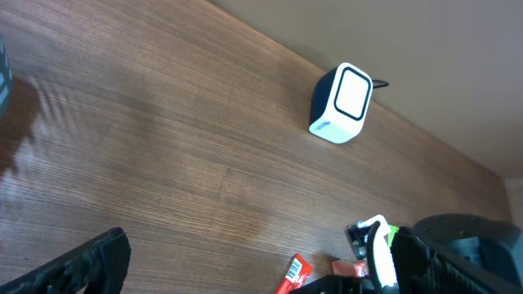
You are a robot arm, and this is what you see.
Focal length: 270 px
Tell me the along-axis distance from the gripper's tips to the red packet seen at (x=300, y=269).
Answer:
Close to 21.0 centimeters.
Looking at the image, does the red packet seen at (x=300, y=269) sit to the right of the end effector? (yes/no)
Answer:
yes
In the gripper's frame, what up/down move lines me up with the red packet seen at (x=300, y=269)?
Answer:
It's 27.3 centimeters down.
